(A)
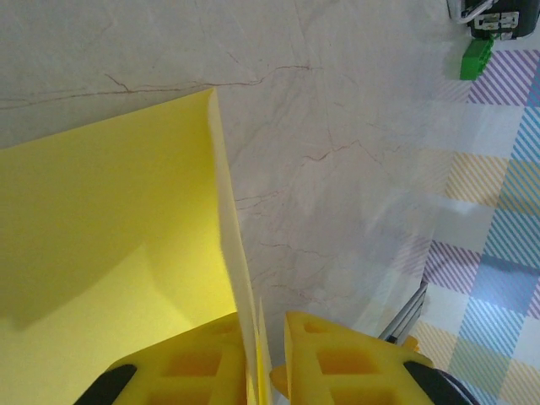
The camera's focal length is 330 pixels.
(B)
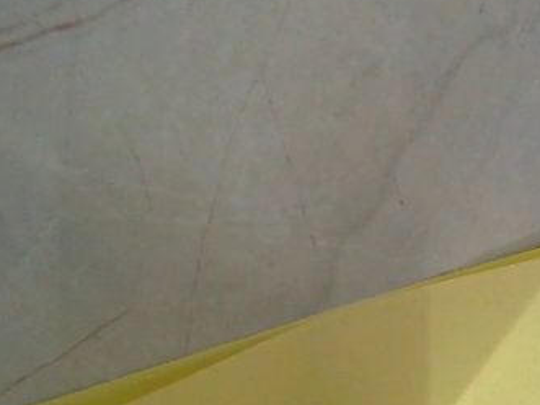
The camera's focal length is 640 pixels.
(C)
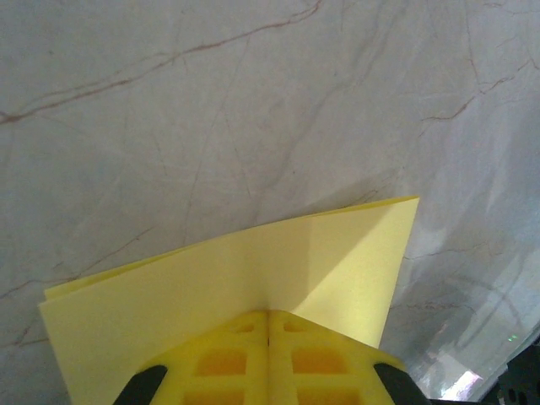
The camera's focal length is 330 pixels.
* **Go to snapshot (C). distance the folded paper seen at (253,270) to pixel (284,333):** 1.7 centimeters
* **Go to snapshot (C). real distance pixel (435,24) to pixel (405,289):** 9.7 centimeters
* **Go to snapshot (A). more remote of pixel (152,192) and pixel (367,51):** pixel (367,51)
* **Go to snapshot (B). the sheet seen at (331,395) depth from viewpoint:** 8.2 centimeters
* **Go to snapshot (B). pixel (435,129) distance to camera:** 7.9 centimeters
